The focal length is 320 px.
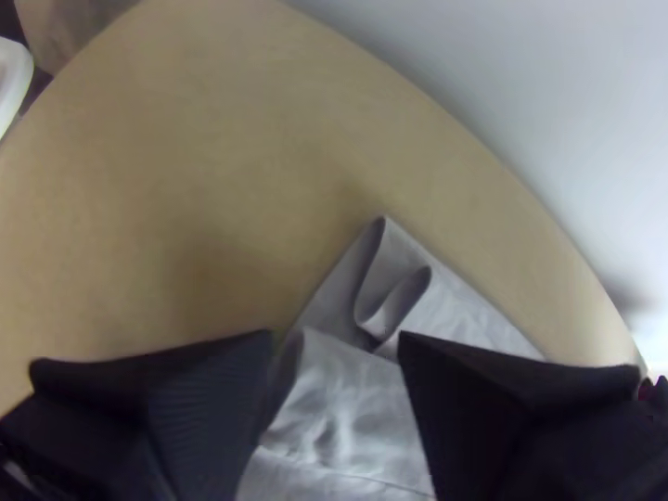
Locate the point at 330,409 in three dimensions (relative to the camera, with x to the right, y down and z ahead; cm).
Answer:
(-0.2, 7.5, 13.9)

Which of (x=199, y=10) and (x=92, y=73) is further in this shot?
(x=199, y=10)

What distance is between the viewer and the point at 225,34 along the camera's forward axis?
18.0cm

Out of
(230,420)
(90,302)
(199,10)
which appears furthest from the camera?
(199,10)

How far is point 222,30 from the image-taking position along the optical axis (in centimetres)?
17.9

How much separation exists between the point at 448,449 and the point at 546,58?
0.361 metres

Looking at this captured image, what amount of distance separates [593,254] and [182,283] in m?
0.645

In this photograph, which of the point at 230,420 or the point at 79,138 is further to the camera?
the point at 79,138

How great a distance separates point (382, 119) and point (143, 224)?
173 mm

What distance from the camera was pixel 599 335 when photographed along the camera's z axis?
1.048 feet

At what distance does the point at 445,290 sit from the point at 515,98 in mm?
283

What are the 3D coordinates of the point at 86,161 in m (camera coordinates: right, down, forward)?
(-0.137, -0.050, 0.133)

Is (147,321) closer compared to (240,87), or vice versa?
(147,321)

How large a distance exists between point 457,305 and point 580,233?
442 mm

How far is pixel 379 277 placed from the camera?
0.577ft

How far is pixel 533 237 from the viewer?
27.0 cm

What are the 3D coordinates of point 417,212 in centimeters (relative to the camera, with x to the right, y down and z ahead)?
(5.7, -2.6, 21.3)

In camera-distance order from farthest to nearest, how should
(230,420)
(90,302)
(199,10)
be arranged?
(199,10) > (90,302) > (230,420)

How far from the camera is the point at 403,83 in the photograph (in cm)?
23.6

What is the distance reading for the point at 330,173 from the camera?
0.192m

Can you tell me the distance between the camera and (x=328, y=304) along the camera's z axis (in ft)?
0.573

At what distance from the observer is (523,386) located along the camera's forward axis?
46mm

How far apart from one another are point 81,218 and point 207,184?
7.4 cm
